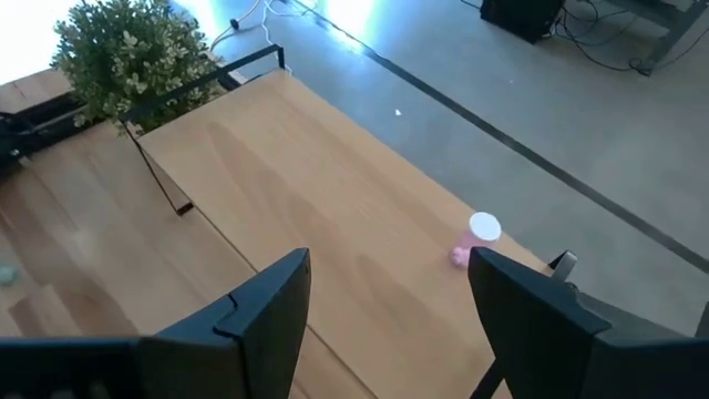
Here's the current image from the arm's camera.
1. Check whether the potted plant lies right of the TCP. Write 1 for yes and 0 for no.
0
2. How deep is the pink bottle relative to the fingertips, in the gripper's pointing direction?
0.161 meters.
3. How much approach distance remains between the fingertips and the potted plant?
0.343 meters from the fingertips.
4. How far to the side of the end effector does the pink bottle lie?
0.085 meters to the right to line up with the pink bottle.
